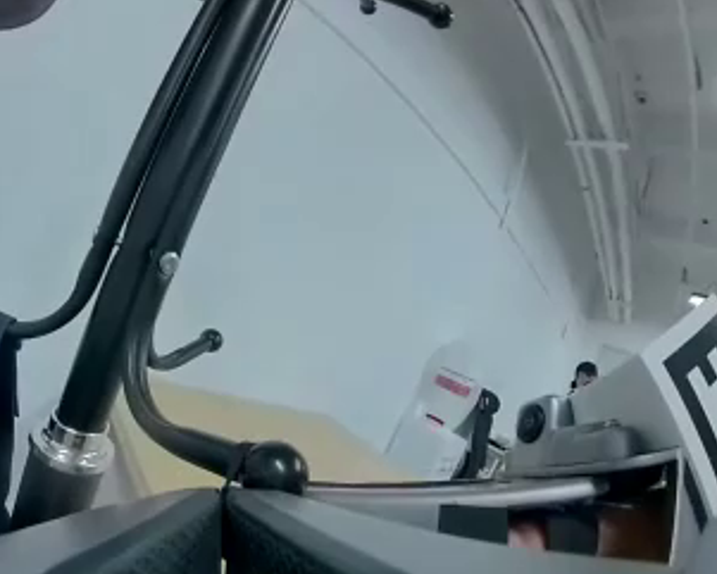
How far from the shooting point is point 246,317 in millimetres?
1160

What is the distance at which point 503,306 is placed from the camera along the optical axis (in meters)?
2.625

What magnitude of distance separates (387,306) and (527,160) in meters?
1.718

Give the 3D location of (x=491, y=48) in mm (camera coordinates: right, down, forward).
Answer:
(889, -1418, 2111)

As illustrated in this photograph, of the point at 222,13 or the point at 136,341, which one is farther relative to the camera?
the point at 222,13

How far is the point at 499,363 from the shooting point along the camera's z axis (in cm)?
275.4

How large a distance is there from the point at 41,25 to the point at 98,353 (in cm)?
105.7

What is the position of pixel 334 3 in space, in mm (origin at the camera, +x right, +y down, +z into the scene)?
(-14, -1104, 1266)

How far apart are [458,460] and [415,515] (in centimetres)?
211.1

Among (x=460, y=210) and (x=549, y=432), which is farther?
(x=460, y=210)

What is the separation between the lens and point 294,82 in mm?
1177

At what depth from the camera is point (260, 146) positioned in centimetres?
111.4

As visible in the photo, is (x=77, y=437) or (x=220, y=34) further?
(x=220, y=34)

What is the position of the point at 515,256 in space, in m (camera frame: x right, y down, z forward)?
(1.102, -0.218, 2.641)

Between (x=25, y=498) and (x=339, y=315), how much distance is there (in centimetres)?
135.2

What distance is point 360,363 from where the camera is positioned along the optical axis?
1.624 meters

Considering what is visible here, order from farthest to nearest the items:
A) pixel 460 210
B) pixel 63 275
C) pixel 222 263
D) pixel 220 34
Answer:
pixel 460 210, pixel 222 263, pixel 63 275, pixel 220 34

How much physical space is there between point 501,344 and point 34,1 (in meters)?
2.918

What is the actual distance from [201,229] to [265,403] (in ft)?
2.218

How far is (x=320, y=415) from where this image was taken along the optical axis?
4.803 feet

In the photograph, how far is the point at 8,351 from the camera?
13.3 cm

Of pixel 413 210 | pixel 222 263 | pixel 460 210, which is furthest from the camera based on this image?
pixel 460 210

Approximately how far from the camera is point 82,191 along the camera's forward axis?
0.733 m
